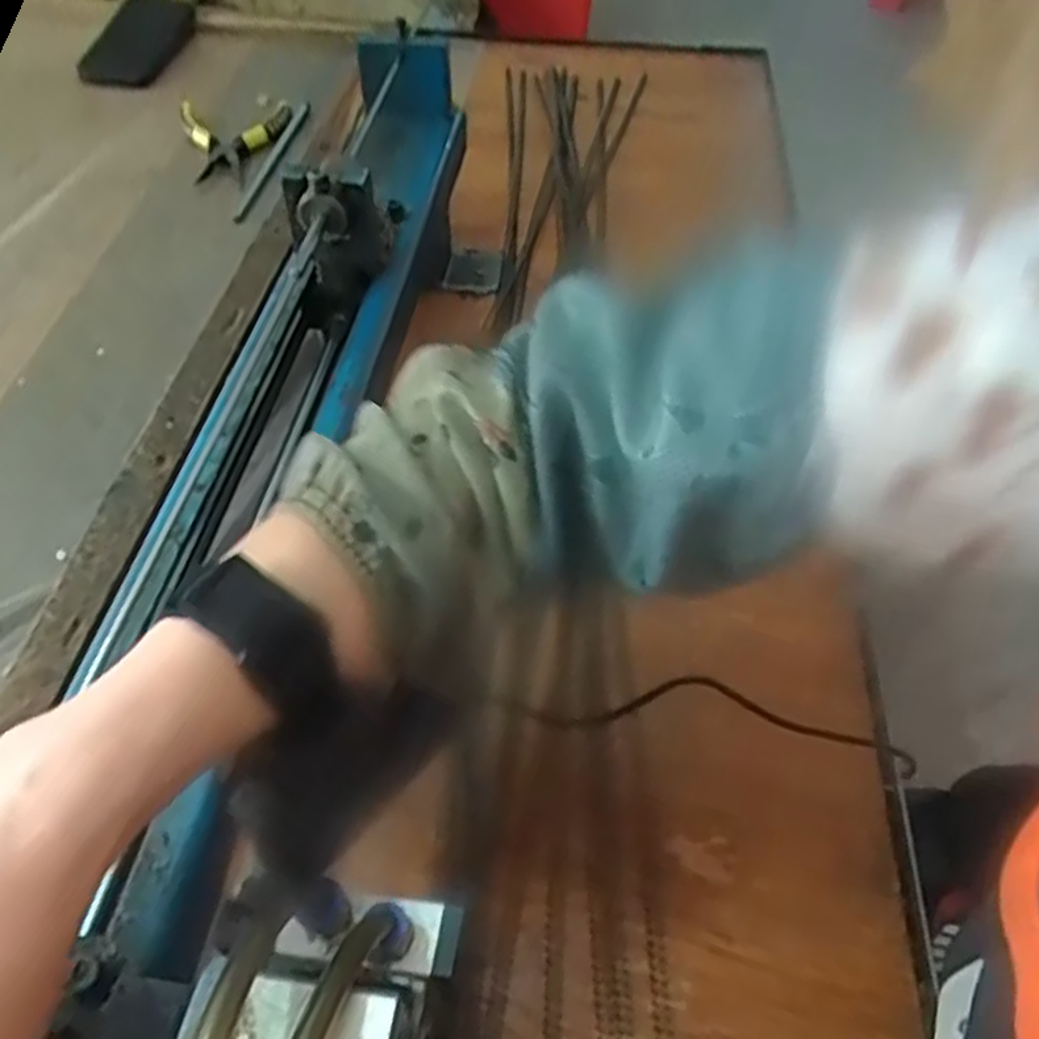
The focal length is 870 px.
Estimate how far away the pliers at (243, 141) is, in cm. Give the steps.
Edge pixels: (180, 116), (292, 116)
True size across the view: about 11.1 cm
Size in pixels = 292 - 180 = 112 px
Distance = focal length * true size / size in pixels = 870 * 11.1 / 112 = 86.2 cm
